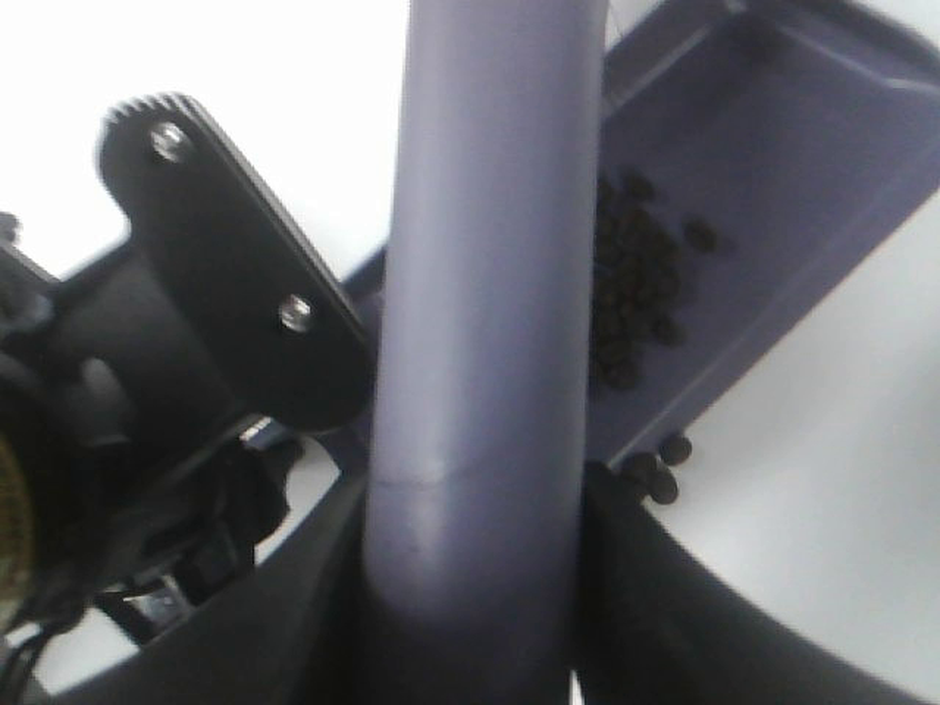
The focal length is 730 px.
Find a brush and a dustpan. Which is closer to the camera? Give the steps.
Brush: at (485, 294), depth: about 9.3 cm
Dustpan: at (779, 119), depth: about 21.9 cm
Depths: 9.3 < 21.9
Closer to the camera: brush
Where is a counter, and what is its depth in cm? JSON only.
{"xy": [823, 486], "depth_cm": 21.6}
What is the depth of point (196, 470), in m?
0.179
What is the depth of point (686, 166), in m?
0.229
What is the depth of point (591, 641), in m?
0.103
